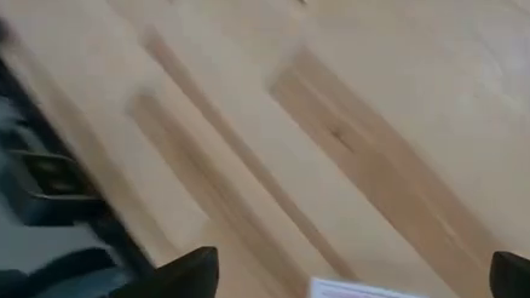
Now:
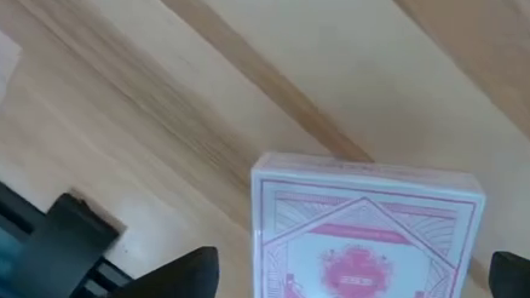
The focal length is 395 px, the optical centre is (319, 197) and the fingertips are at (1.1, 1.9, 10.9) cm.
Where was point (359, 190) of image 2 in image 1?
[364, 292]
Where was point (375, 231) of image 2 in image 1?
out of view
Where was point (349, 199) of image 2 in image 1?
[359, 296]
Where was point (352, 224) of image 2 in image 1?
out of view
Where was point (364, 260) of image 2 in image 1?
out of view
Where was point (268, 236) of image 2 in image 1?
out of view
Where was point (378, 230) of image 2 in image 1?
out of view
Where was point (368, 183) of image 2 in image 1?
[368, 289]
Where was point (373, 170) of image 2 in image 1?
[369, 284]
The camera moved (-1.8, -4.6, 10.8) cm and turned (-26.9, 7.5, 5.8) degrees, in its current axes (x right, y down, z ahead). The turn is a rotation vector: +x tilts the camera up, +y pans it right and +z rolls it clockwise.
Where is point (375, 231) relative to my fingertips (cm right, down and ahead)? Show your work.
Same point in image 1: out of view, so can't triangulate
Depth: about 10.9 cm
Right of the camera = (x - centre x) * depth / focal length = (375 - 319) * 10.9 / 395 = 1.5 cm
Down from the camera = (y - centre y) * depth / focal length = (231 - 197) * 10.9 / 395 = 0.9 cm
From the fingertips = (right, down, depth) - fingertips = (1.5, 0.9, 10.9) - (1.1, 1.9, 10.9) = (0.4, -1.0, 0.0) cm
Between the fingers? yes
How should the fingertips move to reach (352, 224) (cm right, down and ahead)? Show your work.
Same point in image 1: out of view, so can't triangulate
Depth: about 11.0 cm
Right of the camera = (x - centre x) * depth / focal length = (352 - 319) * 11.0 / 395 = 0.9 cm
Down from the camera = (y - centre y) * depth / focal length = (224 - 197) * 11.0 / 395 = 0.8 cm
From the fingertips = (right, down, depth) - fingertips = (0.9, 0.8, 11.0) - (1.1, 1.9, 10.9) = (-0.2, -1.1, 0.1) cm
Between the fingers? yes
